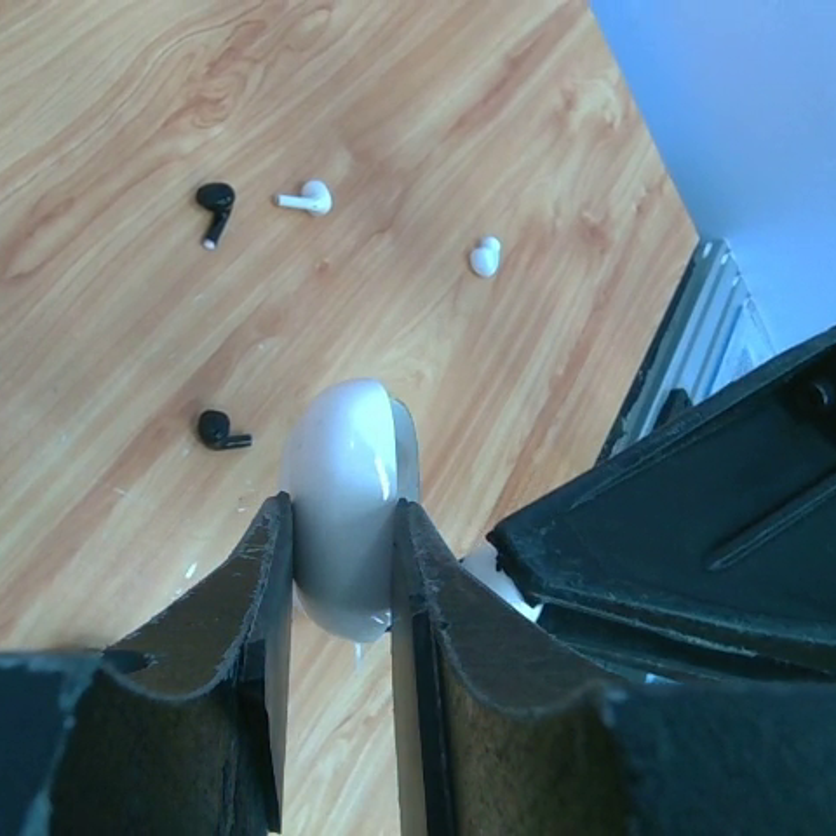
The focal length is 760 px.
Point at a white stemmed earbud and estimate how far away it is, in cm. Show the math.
Position in the image: (310, 201)
Opposite edges: (276, 198), (331, 198)
Size in the image = 331 - 276 = 55 px
Real size ≈ 3.0 cm
Distance from the camera = focal length · real size / size in the image = 760 · 3.0 / 55 = 41.5 cm
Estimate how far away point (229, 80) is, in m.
0.39
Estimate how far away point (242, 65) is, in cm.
39.2
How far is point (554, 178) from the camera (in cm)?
57.7
